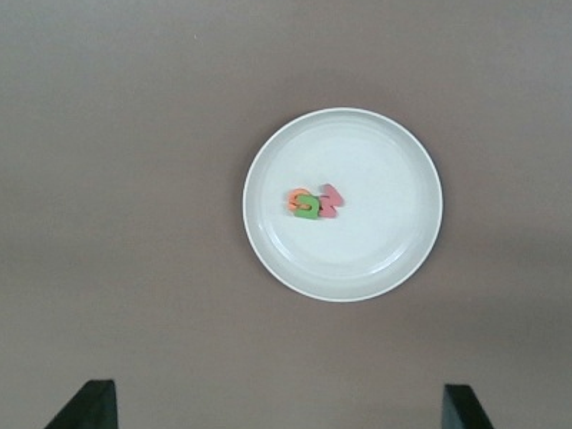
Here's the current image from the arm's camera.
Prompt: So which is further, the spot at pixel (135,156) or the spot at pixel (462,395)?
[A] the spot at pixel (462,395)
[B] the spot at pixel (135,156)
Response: B

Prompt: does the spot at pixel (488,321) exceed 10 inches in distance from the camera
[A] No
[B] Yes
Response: B

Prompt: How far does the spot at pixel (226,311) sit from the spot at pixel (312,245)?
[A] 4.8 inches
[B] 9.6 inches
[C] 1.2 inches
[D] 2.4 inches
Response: A

